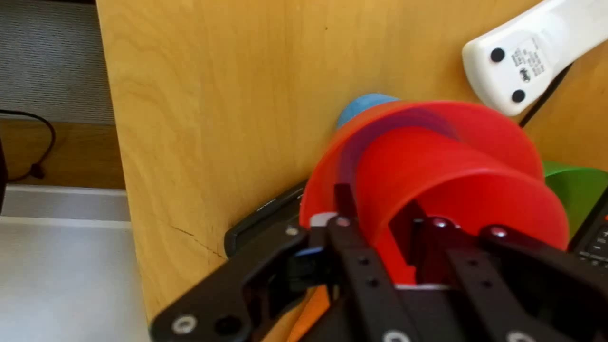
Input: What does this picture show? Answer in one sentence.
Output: A black gripper reaches toward a red, flared plastic object on a light wooden surface, with a white device, something green and some dark objects around it.
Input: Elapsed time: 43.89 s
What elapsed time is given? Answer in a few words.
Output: 43.89 s
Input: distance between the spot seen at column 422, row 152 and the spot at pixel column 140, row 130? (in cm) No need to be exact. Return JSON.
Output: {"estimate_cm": 23}
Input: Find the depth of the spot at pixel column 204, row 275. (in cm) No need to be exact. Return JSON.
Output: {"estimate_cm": 35}
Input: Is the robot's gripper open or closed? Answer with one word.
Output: Open
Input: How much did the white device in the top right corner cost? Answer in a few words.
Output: Can't tell from the photo.
